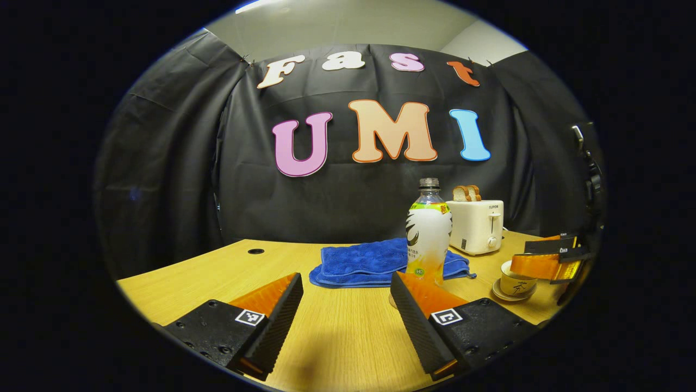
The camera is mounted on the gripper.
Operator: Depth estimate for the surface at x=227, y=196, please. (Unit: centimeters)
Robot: 69.1 centimeters
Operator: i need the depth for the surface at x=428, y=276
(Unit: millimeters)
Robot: 199 millimeters
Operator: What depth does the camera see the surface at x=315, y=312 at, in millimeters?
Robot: 202 millimeters
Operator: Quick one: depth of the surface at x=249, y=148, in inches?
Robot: 30.0 inches
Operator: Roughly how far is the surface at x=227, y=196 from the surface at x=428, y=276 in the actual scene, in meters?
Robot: 0.860 meters
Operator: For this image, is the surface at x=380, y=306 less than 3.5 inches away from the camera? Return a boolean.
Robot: False
